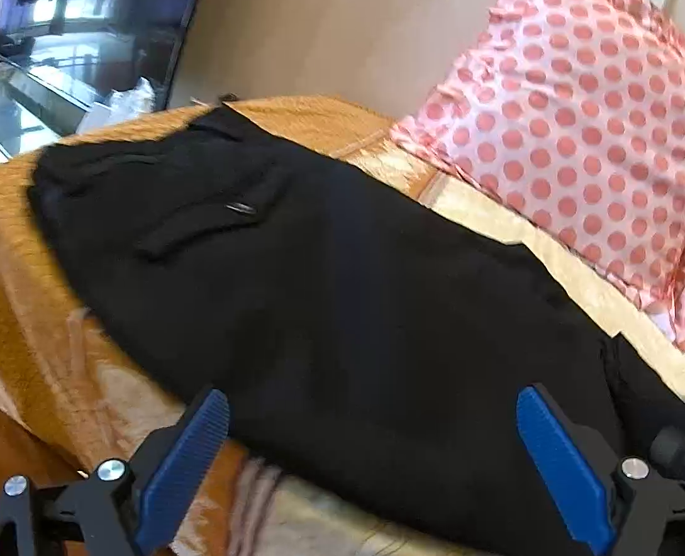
Depth to pixel (457, 9), please. I need it in millimeters. Roughly is fine. Answer in JSON.
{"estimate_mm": 515}
Find the distance between pixel (614, 0) and the camera. I need it in millimeters. Roughly is fine. Answer in JSON.
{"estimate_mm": 367}
In this photo, does pixel (619, 194) lie less than 280 mm from the point the shot was taken from? Answer in JSON.
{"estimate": false}
how far is pixel (619, 194) from pixel (495, 105) in real life
I need it in millimeters. Roughly is fine. Answer in JSON.
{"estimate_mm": 213}
Compute the depth of pixel (259, 473) in camera coordinates. I need it in millimeters. Roughly is fine. Answer in JSON.
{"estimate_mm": 126}
does pixel (306, 305) exceed 100 mm in distance from the camera
Answer in JSON.
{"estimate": true}
Pixel (306, 305) and pixel (577, 361): distance? I need it in millimeters. Roughly is fine. Answer in JSON.
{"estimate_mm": 196}
